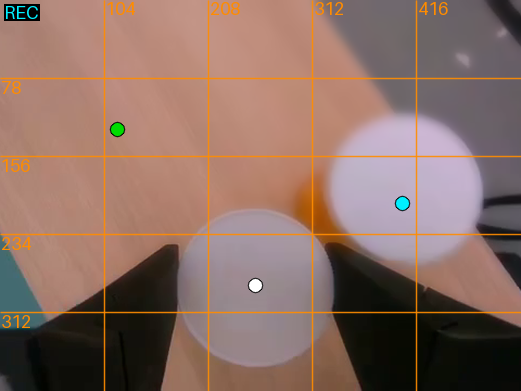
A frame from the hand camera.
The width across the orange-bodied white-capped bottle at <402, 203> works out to 4.2 cm.
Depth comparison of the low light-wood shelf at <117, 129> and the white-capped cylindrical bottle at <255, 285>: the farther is the low light-wood shelf.
